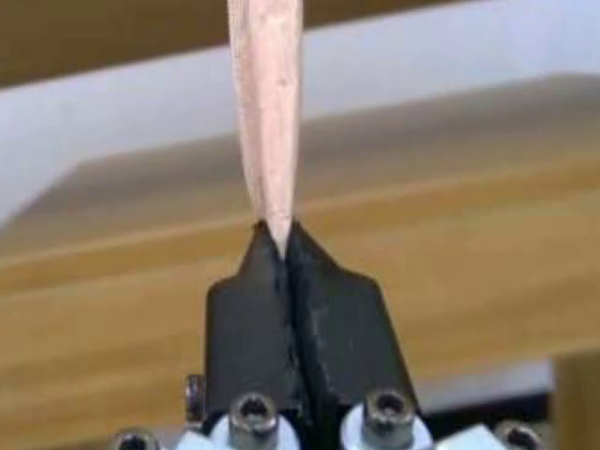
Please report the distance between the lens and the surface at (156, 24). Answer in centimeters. 61.6
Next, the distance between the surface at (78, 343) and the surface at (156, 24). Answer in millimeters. 354
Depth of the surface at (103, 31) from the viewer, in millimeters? 608
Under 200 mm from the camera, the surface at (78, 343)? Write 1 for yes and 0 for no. 0
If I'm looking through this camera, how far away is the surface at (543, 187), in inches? 14.1
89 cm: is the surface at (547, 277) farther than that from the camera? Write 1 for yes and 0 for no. 0
